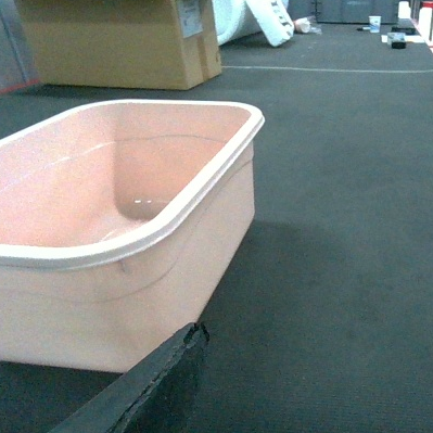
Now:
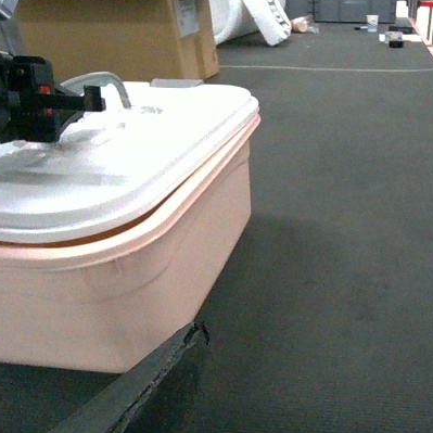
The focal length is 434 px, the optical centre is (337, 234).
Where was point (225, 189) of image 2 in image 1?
[229, 189]
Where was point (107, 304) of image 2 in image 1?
[113, 304]
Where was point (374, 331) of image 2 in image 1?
[378, 332]
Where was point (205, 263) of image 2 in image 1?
[209, 263]
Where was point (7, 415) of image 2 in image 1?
[12, 413]
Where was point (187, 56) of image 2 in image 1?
[190, 57]
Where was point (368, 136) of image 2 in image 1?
[371, 137]
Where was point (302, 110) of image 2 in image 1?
[305, 110]
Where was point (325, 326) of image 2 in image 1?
[328, 326]
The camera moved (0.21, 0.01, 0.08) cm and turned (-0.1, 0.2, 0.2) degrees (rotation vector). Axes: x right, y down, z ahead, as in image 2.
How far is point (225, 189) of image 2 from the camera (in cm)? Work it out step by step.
Match in image 1: (229, 189)
Lens distortion: small
Without the rotation = (229, 189) rotated by (0.1, -0.2, -0.2) degrees = (227, 189)
Parallax in x = 227 − 225 = 2 px, too small to triangulate
Depth by eye ≈ 44.4 cm
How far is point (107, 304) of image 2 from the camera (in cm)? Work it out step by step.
Match in image 1: (113, 304)
Lens distortion: small
Without the rotation = (113, 304) rotated by (0.1, -0.2, -0.2) degrees = (111, 304)
Parallax in x = 111 − 107 = 4 px, too small to triangulate
Depth by eye ≈ 29.7 cm
